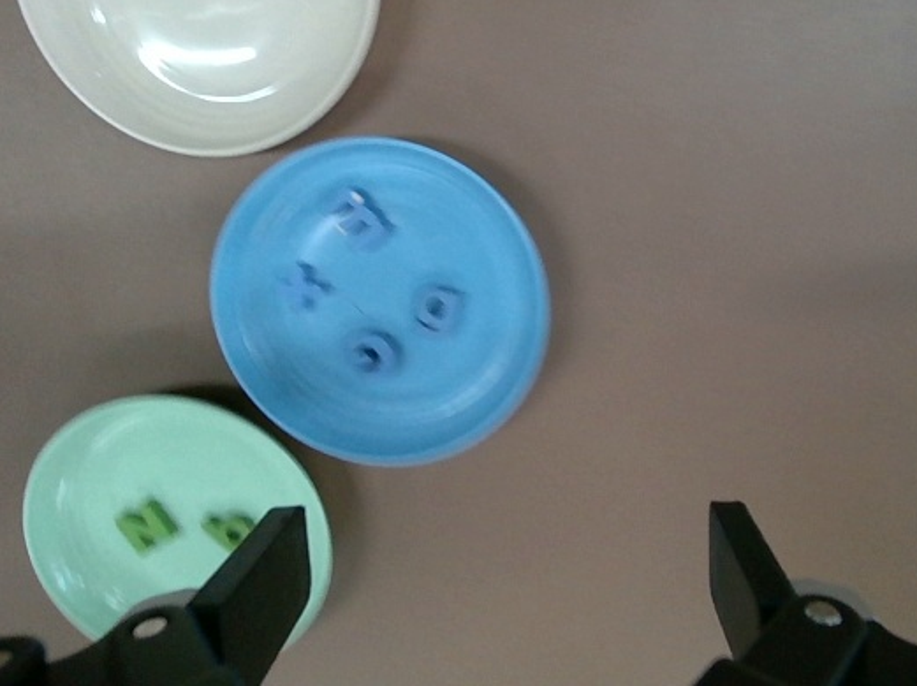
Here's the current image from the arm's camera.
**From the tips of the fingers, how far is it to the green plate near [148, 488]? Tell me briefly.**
Distance from the fingertips to the green plate: 40 cm.

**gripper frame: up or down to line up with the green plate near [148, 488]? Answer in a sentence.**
Go down.

